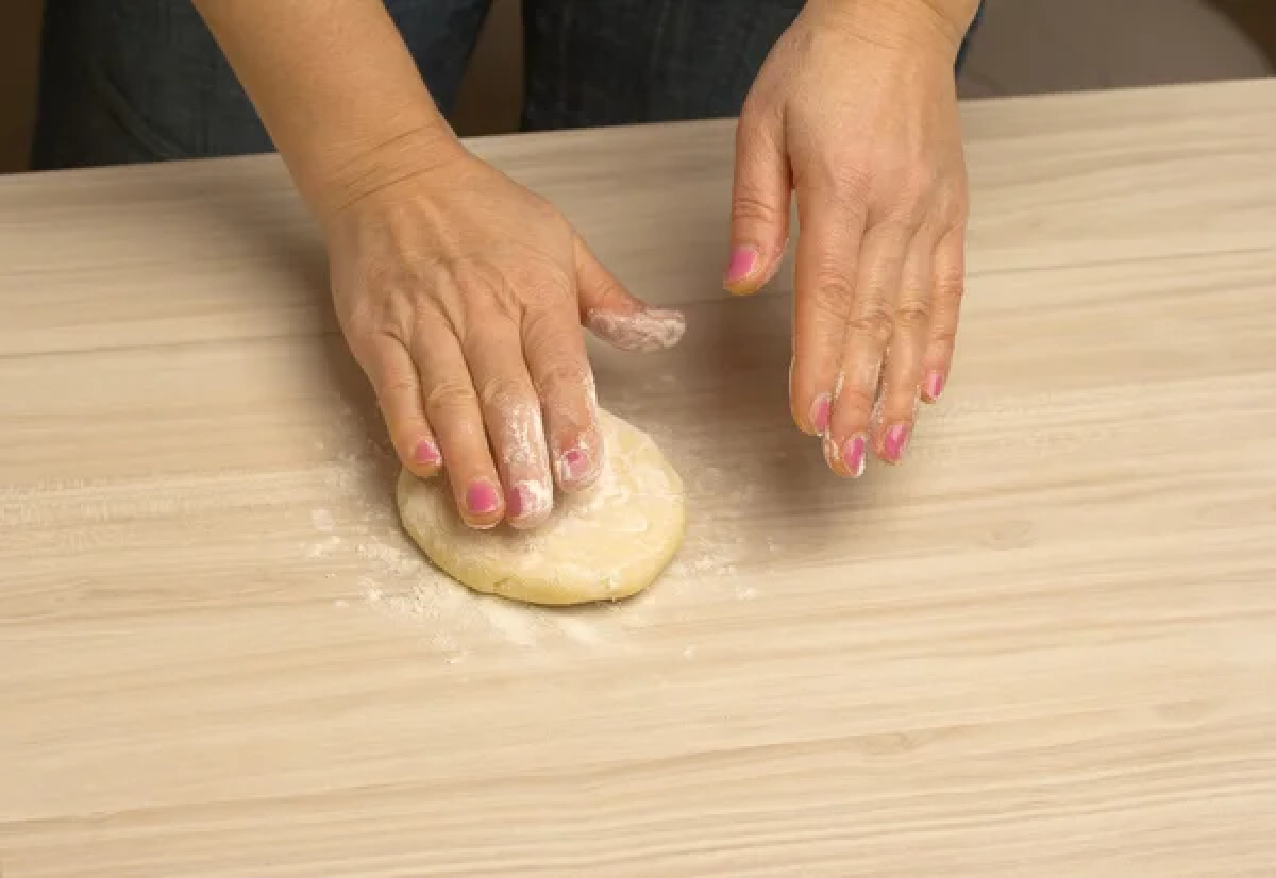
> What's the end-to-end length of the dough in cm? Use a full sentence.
In real life, the dough is about 12.5 centimetres long.
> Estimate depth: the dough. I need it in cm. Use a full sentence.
From the viewpoint of this photo, the dough is 107.2 centimetres away.
